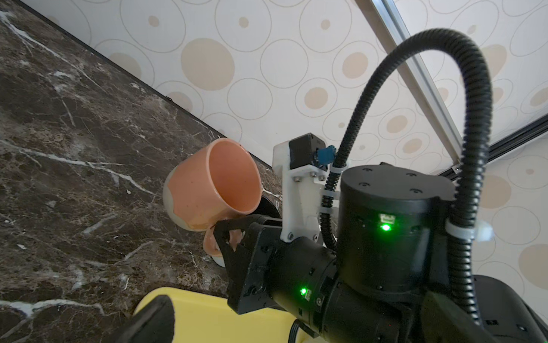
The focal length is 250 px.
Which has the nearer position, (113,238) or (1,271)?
(1,271)

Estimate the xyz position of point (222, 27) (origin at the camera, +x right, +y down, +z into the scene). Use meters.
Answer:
(-0.095, -0.256, 0.487)

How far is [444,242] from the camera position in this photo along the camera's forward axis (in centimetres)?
12.7

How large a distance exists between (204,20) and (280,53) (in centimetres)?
15.4

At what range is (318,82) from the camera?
1.887 ft

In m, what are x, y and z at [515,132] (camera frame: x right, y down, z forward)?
(0.743, -0.112, 0.696)

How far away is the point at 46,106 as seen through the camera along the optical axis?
0.36m

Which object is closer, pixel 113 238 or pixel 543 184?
pixel 113 238

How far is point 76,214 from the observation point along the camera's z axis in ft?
1.07

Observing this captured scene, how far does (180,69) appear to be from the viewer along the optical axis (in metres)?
0.54

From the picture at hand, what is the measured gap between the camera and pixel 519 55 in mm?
531

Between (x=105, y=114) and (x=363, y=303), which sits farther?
(x=105, y=114)

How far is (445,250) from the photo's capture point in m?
0.13

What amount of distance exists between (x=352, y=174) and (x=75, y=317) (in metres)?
0.31

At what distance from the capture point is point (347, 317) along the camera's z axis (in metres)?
0.16

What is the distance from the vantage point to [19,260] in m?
0.27

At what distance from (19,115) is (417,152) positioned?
0.86 metres

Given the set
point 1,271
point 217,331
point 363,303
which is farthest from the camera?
point 217,331

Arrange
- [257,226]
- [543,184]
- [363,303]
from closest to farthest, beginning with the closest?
1. [363,303]
2. [257,226]
3. [543,184]

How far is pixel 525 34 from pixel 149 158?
0.81 meters

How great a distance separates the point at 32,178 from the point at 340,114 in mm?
572

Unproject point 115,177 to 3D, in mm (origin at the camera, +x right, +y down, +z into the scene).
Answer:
(-222, 8, 381)

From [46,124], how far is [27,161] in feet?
0.19
